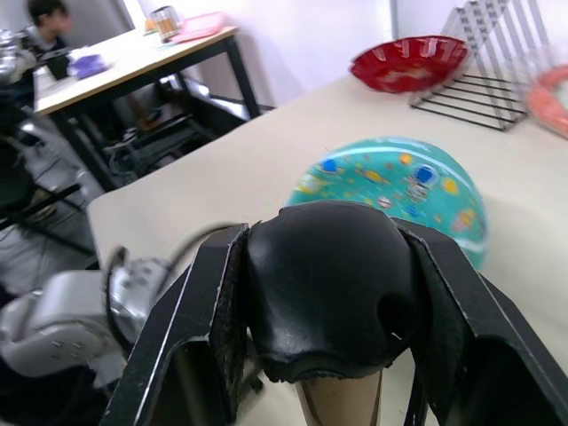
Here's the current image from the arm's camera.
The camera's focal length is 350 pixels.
Input: Guess how far point column 193, row 309 is from the lens.
Output: 0.062 metres
Input: Which of point column 401, row 108 and point column 529, row 128 is at the front, depth-wise?
Output: point column 529, row 128
Input: How much larger is the depth of point column 356, row 159 than that of point column 339, row 315?
Output: 0.231 metres
Input: Q: distance between point column 176, row 283 and point column 529, row 128?
Output: 0.617 metres
Input: Guess how far point column 176, row 283 is from the lens.
Output: 0.068 metres
